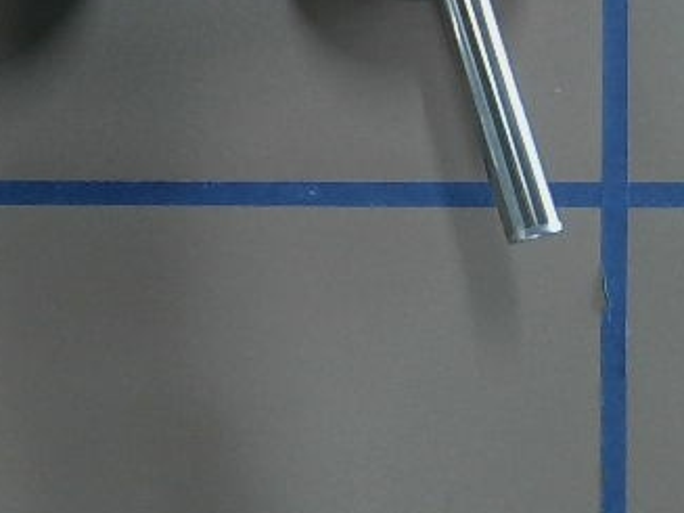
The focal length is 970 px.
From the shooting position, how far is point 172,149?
1.252ft

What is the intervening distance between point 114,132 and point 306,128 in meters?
0.077

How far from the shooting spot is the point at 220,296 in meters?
0.386

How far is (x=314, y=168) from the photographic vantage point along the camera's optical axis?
15.21 inches

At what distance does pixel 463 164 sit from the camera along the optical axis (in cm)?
39.1

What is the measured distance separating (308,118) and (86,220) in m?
0.098

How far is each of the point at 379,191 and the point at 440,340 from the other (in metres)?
0.063

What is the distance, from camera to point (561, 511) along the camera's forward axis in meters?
0.400

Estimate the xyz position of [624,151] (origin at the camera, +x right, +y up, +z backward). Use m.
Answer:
(0.110, 0.042, -0.395)

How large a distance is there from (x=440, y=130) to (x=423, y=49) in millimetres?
33

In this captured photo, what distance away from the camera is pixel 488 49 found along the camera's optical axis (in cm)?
34.1

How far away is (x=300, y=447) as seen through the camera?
1.284 ft

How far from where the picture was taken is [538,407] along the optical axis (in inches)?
15.65

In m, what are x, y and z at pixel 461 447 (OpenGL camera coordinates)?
(0.046, -0.075, -0.396)

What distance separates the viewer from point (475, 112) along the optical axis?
345mm

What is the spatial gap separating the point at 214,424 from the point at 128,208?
9.3cm

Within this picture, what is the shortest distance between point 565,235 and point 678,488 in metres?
0.108

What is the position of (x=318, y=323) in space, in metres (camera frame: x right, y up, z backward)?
(-0.009, -0.027, -0.390)
